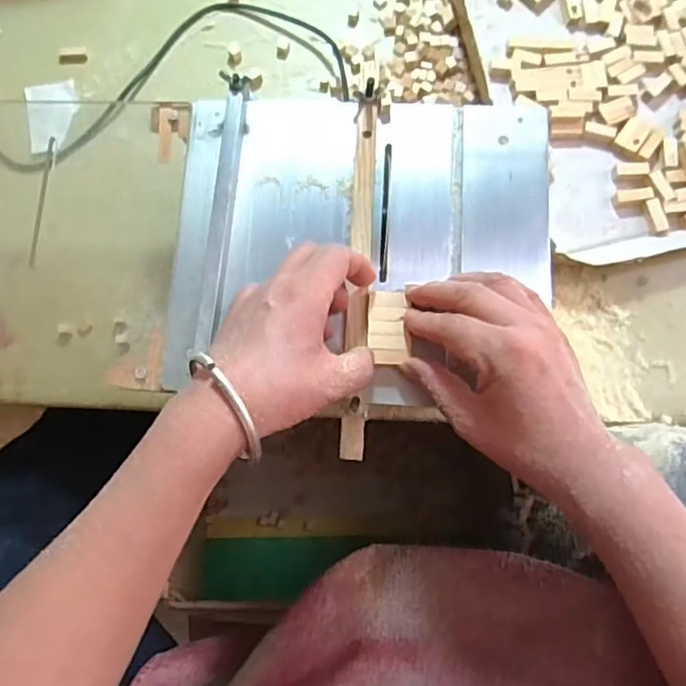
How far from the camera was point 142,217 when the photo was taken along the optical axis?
42.9 centimetres

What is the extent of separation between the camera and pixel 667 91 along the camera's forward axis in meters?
0.533

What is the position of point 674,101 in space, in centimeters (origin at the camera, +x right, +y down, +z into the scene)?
(28.8, -21.1, 53.3)

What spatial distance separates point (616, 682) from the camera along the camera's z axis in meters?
0.347

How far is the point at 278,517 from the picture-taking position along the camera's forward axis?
0.744m

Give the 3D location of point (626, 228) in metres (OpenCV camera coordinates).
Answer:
(0.238, -0.096, 0.507)

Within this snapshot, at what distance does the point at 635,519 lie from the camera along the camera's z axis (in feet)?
0.977

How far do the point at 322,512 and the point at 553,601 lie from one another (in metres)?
0.408

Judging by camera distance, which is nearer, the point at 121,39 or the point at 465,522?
the point at 121,39

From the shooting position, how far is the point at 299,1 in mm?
562

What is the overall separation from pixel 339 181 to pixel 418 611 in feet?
1.090

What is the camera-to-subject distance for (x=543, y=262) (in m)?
0.409

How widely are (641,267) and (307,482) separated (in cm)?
48.3

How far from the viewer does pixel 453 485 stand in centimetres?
72.4

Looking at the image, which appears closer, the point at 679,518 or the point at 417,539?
the point at 679,518

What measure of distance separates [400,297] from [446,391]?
0.249ft

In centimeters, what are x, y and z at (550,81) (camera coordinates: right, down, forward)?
(18.0, -23.0, 52.3)

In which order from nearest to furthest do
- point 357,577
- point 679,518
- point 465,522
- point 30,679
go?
point 30,679, point 679,518, point 357,577, point 465,522

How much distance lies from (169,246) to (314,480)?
0.454m

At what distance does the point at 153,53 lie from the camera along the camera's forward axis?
0.552m

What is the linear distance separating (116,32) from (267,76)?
0.545ft

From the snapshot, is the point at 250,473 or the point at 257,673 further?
the point at 250,473

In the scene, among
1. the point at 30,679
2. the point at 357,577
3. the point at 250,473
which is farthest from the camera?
the point at 250,473
